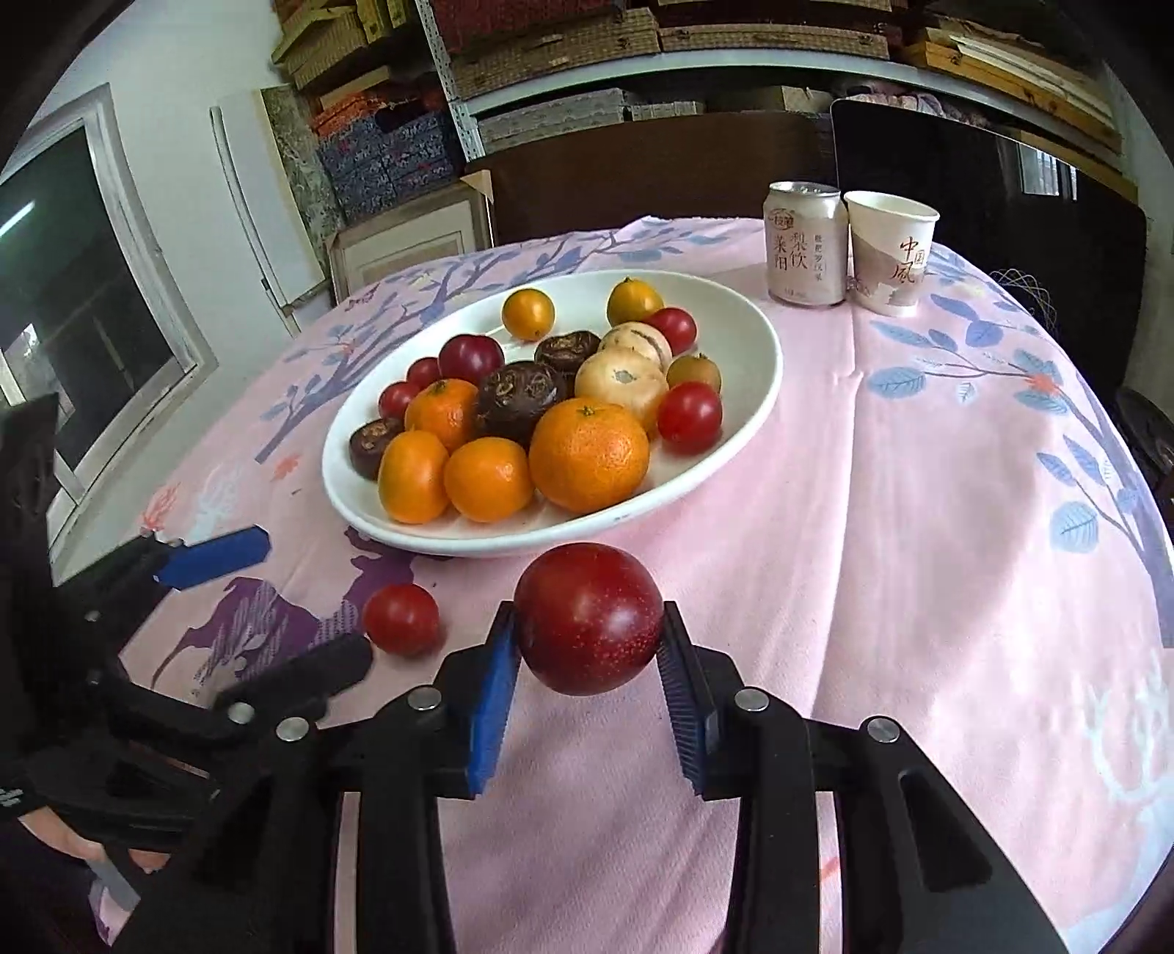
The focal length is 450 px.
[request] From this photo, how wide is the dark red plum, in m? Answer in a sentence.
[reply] The real-world width of the dark red plum is close to 0.04 meters.
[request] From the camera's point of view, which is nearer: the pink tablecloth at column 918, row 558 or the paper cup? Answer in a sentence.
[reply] The nearer to the camera, of the pink tablecloth and the paper cup, is the pink tablecloth.
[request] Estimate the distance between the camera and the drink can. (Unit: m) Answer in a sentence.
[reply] In camera coordinates, the drink can has a depth of 0.25 meters.
